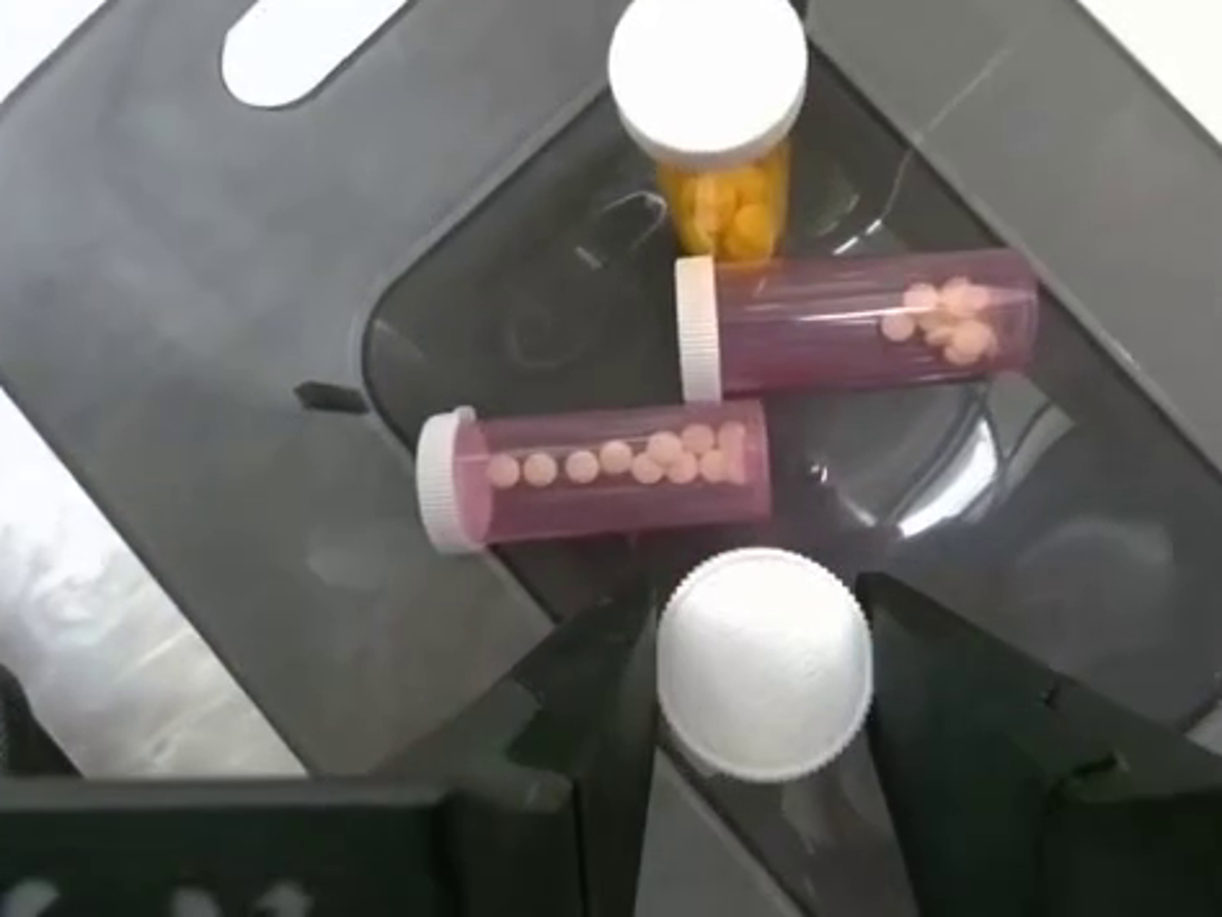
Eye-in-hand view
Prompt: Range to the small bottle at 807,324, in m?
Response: Roughly 0.149 meters.

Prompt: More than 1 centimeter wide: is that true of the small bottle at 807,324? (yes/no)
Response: Yes.

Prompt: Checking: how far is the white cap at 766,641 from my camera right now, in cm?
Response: The camera is 9.6 centimeters from the white cap at 766,641.

